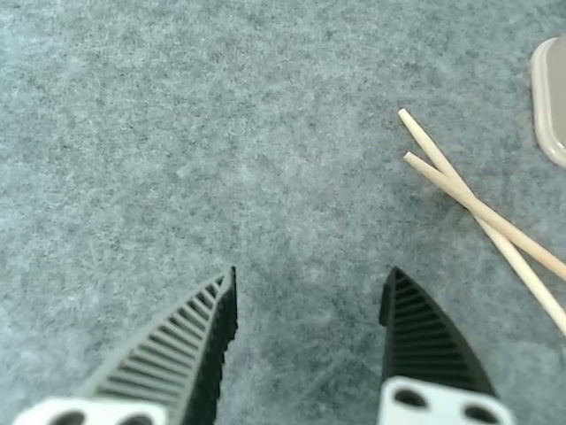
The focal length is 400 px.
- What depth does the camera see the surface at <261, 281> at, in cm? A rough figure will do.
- 15 cm
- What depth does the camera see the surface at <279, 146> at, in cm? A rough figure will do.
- 16 cm
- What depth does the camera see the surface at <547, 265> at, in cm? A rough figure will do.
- 15 cm
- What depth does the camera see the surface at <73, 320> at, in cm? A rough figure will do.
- 15 cm
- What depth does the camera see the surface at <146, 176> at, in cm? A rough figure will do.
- 16 cm
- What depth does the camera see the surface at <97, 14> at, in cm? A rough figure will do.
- 17 cm
